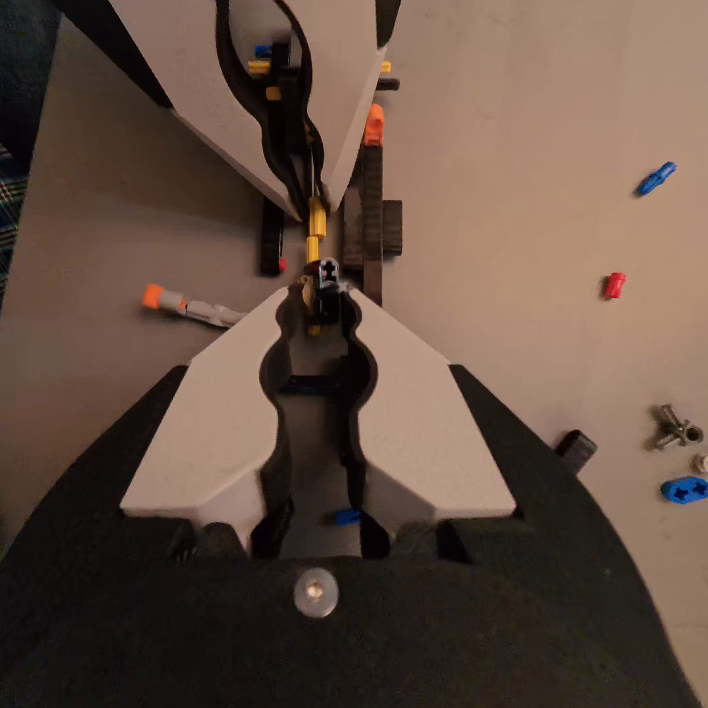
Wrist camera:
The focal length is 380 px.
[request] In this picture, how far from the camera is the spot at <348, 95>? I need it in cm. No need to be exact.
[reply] 11 cm
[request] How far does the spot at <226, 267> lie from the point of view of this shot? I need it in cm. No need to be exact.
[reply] 16 cm
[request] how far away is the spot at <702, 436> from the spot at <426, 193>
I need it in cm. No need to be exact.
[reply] 14 cm
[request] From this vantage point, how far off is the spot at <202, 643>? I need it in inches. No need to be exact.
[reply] 2 in
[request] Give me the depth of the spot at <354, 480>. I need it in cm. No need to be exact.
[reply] 8 cm
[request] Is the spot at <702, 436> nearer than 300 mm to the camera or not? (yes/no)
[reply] Yes
